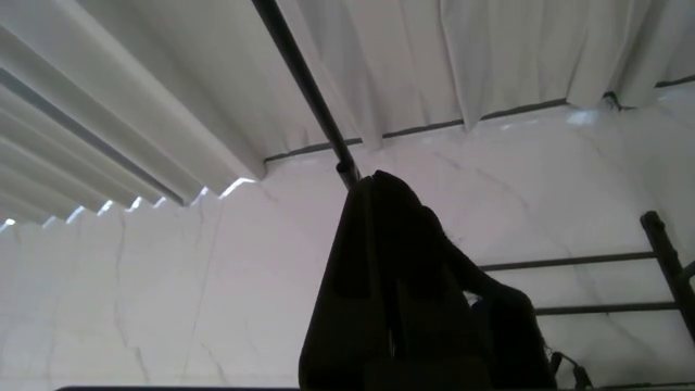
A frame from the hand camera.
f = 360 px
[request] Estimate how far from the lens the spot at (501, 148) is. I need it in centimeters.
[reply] Approximately 134.5 cm.
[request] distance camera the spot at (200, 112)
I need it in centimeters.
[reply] Approximately 130.8 cm.
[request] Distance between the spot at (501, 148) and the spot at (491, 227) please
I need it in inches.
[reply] Approximately 13.2 in.
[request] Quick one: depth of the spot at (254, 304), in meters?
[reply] Approximately 1.322 m.
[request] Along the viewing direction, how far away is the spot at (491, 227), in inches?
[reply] Approximately 47.5 in.
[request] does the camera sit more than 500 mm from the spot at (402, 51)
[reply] Yes.
